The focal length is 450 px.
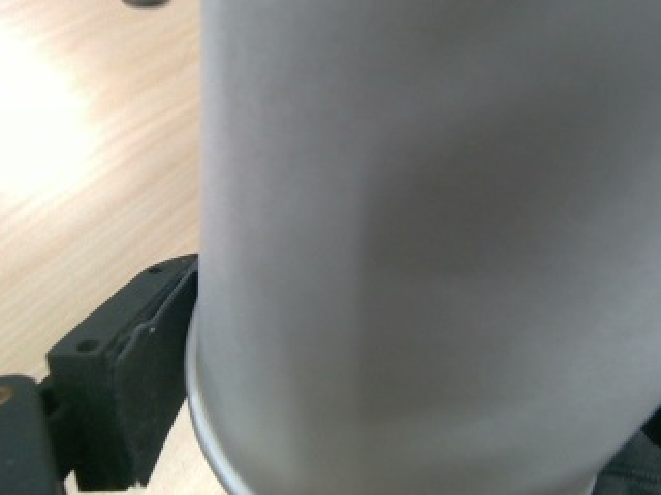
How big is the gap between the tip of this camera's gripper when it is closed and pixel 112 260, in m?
0.238

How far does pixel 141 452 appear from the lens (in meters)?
0.070

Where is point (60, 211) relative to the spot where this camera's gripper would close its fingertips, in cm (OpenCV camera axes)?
(-19.8, -3.2, 19.9)

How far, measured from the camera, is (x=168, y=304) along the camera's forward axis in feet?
0.261

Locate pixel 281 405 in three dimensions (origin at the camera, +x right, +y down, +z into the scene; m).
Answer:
(-0.007, 0.023, 0.065)

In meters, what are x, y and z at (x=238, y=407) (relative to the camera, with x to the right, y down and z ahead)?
(-0.014, 0.025, 0.070)

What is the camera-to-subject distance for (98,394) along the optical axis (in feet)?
0.212

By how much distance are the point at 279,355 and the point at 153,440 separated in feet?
0.099

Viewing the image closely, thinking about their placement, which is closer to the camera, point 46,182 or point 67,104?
point 46,182

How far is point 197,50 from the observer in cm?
43.1

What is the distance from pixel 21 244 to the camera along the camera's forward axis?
294mm

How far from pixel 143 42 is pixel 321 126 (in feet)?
1.496

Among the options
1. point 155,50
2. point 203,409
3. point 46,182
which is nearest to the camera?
point 203,409

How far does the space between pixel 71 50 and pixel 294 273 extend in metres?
0.455

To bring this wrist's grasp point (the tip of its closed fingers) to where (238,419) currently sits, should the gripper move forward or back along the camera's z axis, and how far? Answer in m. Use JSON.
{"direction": "back", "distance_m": 0.042}

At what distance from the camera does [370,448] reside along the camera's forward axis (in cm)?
6.3

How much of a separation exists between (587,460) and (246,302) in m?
0.056

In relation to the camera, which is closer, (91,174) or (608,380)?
(608,380)

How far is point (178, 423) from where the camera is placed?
24.6 centimetres

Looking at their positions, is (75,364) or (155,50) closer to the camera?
(75,364)

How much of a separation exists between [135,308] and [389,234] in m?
0.049

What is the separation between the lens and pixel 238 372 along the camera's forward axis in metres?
0.067

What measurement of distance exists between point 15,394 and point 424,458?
0.190 feet

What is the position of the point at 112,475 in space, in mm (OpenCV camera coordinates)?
(-33, 34, 68)

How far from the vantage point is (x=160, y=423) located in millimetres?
76

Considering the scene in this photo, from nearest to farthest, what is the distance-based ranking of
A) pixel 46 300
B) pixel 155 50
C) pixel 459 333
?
pixel 459 333, pixel 46 300, pixel 155 50

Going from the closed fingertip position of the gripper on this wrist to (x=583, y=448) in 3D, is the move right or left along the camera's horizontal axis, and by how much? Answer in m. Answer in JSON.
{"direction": "right", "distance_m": 0.022}
